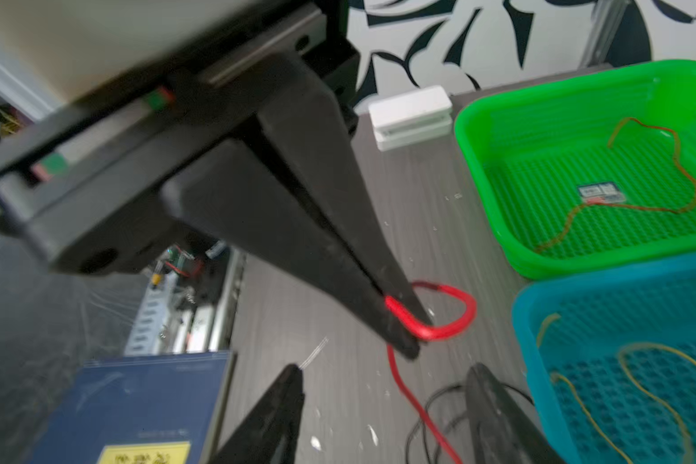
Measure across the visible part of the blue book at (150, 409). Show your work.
True size ≈ 19.5 cm
Opposite edges: (57, 409), (222, 409)
Apparent size = 222 − 57 = 165 px
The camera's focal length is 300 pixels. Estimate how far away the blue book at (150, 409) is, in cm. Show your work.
Depth = focal length × true size ÷ apparent size = 300 × 19.5 ÷ 165 = 35.5 cm
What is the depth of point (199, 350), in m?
0.374
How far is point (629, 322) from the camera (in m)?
0.302
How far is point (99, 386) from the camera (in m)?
0.352
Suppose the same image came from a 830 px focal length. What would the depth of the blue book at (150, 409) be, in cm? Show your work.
Depth = focal length × true size ÷ apparent size = 830 × 19.5 ÷ 165 = 98.1 cm
